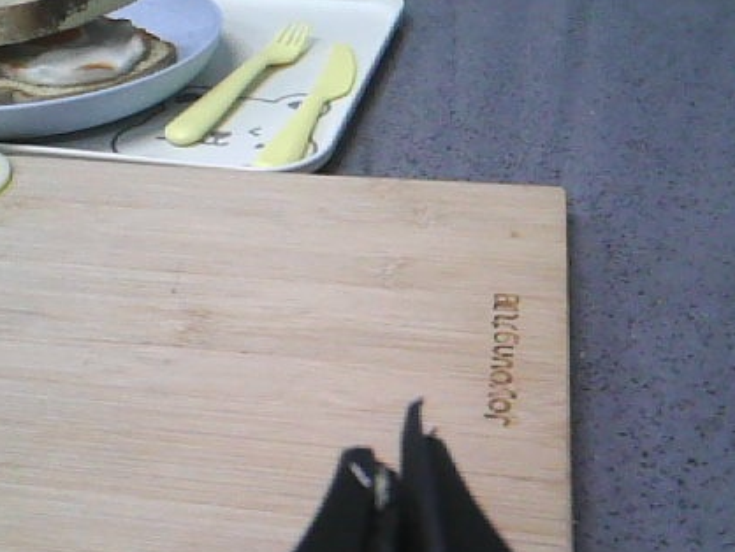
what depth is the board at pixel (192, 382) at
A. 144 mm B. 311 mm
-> B.
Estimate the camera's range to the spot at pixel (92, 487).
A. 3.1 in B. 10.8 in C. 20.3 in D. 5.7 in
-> B.
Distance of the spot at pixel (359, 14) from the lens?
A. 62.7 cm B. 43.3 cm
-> A.
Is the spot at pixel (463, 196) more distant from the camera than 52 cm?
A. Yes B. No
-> B.
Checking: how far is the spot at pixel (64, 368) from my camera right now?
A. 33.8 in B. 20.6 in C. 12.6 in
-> C.
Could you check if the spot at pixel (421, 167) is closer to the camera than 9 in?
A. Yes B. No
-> B.
